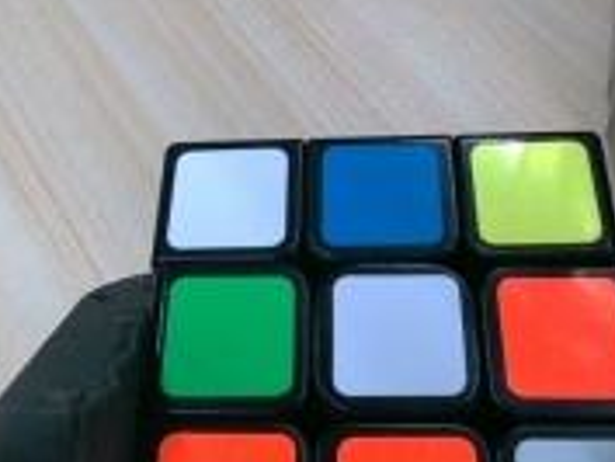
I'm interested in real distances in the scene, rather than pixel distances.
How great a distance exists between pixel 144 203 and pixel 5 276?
0.104 ft

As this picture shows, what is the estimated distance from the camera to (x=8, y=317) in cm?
14.9

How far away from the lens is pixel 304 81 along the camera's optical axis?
0.18 m

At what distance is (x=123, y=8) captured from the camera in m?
0.19

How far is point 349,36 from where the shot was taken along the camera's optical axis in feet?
0.60

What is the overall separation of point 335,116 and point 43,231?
0.221 feet

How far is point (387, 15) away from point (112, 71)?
0.219 ft

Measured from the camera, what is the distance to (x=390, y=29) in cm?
18.3

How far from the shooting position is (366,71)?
0.18 meters

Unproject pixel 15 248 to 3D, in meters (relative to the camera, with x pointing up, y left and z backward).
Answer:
(-0.004, 0.060, -0.157)

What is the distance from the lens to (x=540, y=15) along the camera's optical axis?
18.3cm

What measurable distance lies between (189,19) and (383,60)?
0.05 m

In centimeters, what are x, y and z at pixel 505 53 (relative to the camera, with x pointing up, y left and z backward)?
(4.1, -4.6, -17.8)

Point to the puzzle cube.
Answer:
(397,380)

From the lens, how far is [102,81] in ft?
0.58
